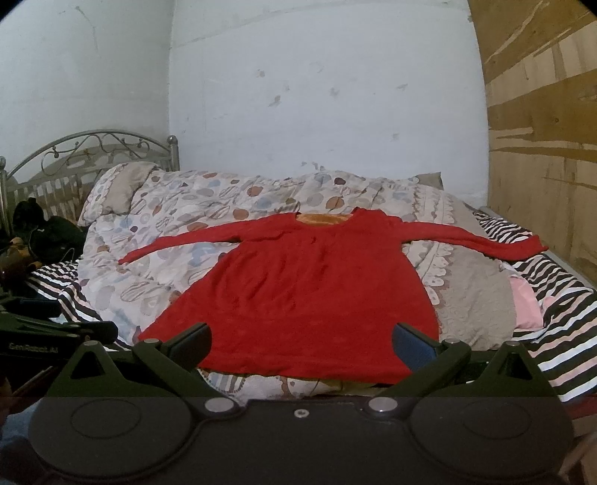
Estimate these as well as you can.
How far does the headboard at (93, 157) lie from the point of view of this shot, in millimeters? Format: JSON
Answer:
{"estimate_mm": 1321}
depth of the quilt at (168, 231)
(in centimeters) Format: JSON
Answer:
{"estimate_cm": 79.0}
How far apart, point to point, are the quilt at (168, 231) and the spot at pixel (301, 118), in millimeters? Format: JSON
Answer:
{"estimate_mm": 1286}
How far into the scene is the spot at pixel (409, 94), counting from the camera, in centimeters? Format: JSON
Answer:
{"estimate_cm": 141.1}
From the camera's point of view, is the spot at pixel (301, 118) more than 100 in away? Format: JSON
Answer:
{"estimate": false}
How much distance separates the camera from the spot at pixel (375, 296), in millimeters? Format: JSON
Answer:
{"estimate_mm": 365}
